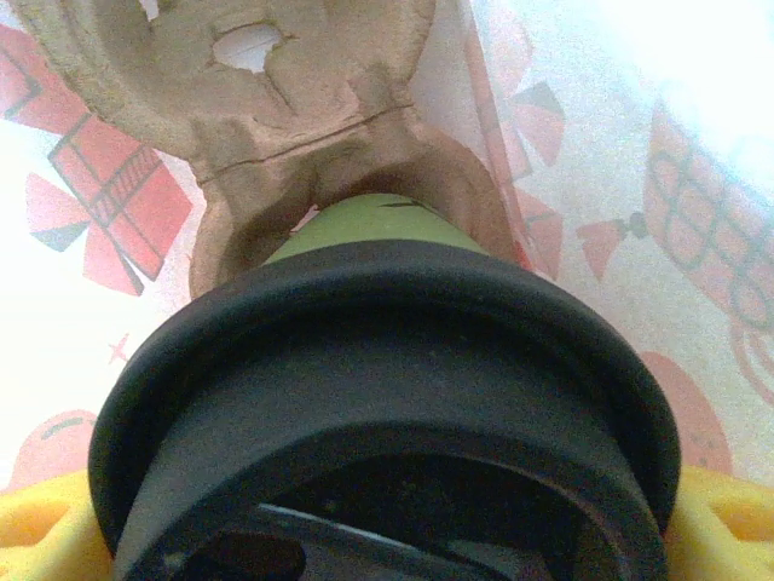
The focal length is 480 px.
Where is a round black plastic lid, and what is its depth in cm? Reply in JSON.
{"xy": [387, 387], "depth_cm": 5.2}
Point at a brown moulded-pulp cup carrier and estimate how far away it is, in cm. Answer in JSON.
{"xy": [302, 109], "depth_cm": 13.8}
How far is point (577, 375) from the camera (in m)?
0.067
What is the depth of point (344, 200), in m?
0.144
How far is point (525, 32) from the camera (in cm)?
16.8
